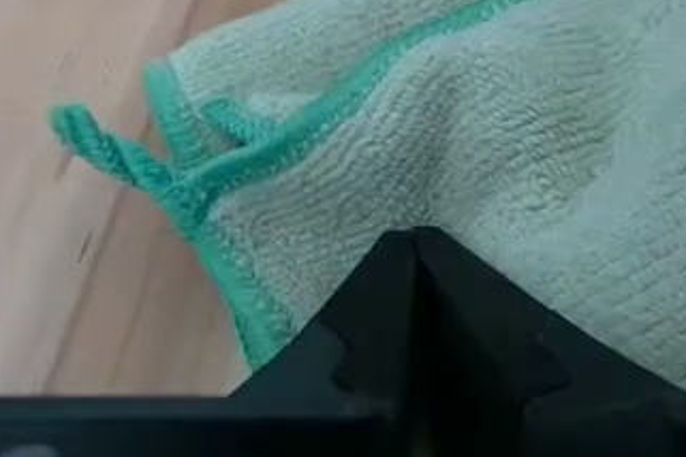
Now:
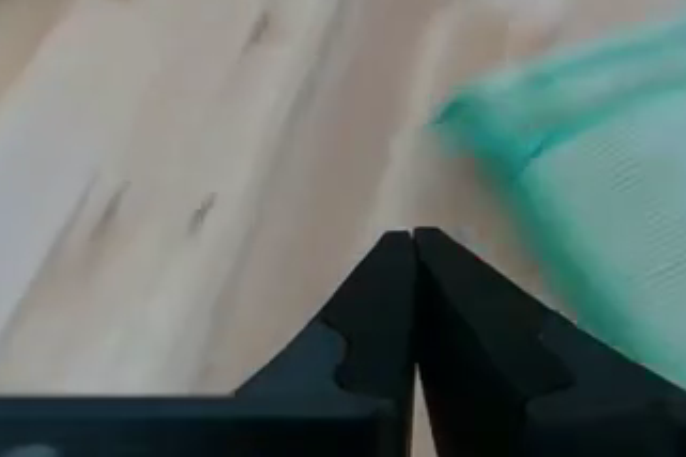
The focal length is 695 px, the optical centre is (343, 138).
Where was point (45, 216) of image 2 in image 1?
out of view
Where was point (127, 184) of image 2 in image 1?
out of view
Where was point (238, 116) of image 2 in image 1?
[127, 13]
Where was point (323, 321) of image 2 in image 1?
on the gripper
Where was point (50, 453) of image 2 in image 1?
on the gripper
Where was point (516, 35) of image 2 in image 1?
out of view
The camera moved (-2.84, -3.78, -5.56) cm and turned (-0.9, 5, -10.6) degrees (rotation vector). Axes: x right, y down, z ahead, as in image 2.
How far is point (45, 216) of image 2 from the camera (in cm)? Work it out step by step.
Same point in image 1: out of view, so can't triangulate
Estimated depth ≈ 20.3 cm
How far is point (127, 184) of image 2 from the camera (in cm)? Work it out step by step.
Same point in image 1: out of view, so can't triangulate
Estimated depth ≈ 20.9 cm
